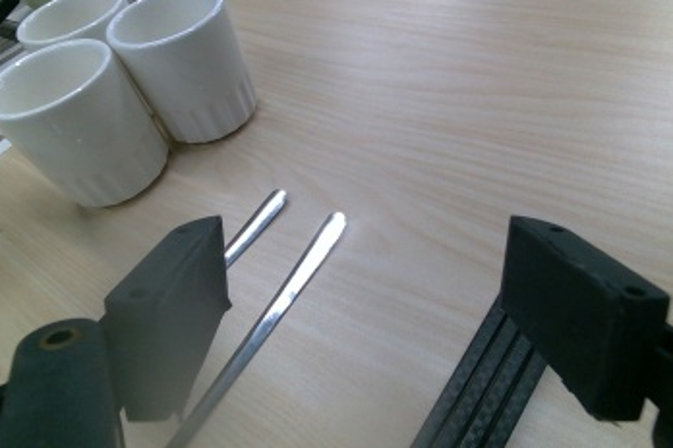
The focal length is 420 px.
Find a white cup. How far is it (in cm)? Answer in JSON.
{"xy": [58, 103], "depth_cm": 18.0}
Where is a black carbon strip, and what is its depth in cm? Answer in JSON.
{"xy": [480, 404], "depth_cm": 13.9}
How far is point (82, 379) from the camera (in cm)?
5.4
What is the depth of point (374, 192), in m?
0.207
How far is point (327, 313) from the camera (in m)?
0.172
